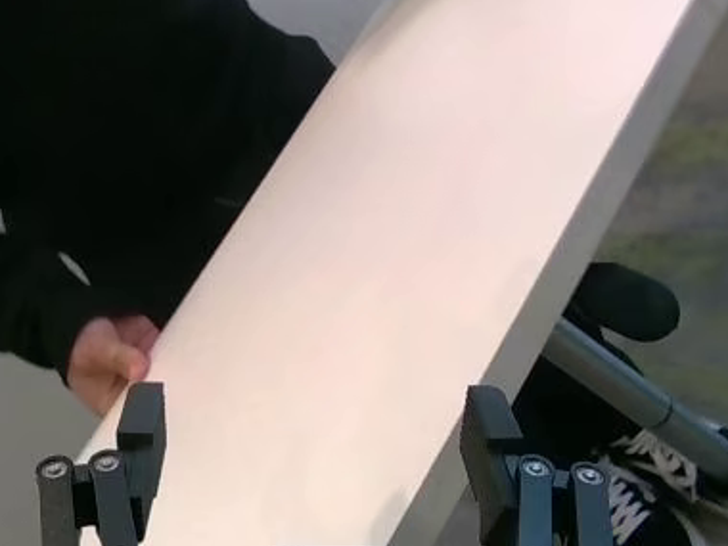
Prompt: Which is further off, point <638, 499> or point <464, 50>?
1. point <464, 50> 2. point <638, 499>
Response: 2

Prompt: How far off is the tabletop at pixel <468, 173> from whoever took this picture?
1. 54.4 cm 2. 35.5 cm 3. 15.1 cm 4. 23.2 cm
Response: 2

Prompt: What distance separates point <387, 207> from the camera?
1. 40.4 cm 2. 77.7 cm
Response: 1

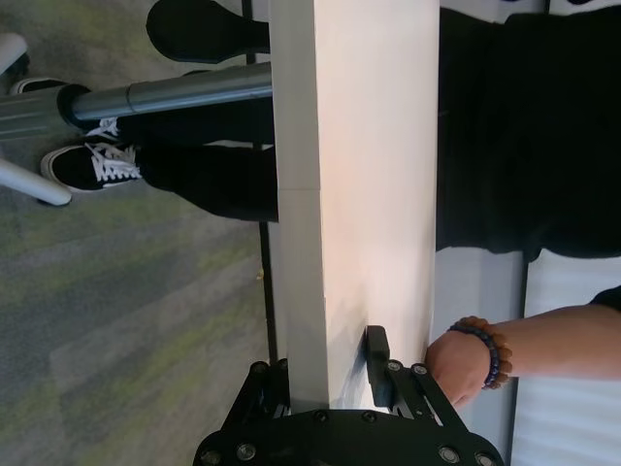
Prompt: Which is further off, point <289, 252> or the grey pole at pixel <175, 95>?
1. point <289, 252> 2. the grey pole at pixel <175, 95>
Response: 2

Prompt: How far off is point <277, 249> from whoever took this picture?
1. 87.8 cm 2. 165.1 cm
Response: 2

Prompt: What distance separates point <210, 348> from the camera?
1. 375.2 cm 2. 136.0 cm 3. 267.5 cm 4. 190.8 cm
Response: 2

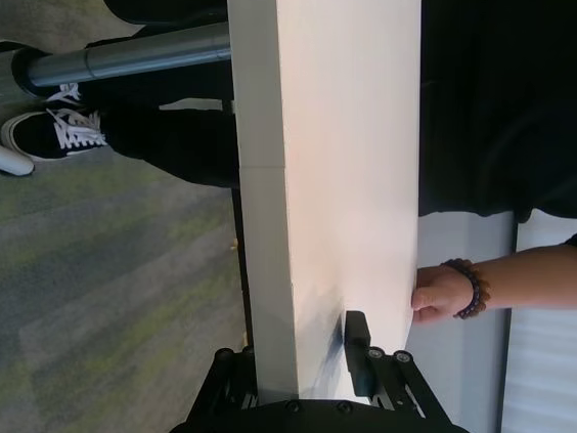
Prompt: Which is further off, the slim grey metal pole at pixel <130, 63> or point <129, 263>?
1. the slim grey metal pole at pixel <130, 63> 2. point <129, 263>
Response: 2

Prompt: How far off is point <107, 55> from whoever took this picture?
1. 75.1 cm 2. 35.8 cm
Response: 2

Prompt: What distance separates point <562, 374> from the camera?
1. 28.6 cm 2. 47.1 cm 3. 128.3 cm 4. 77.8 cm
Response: 3

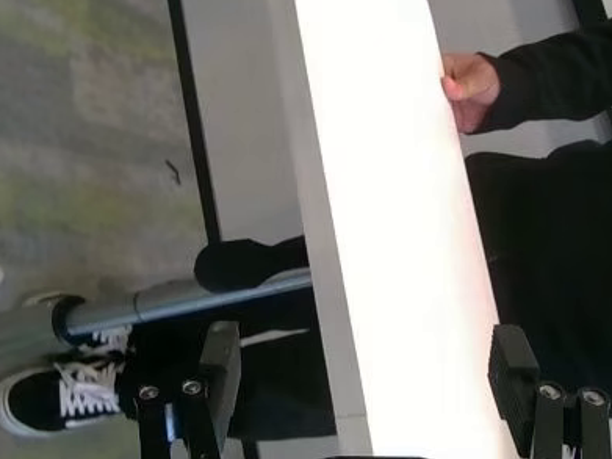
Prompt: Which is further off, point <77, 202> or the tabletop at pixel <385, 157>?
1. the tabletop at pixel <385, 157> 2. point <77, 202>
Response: 2

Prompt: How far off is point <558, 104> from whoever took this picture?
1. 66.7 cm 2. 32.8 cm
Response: 1

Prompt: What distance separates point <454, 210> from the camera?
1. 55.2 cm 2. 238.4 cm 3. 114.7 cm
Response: 1

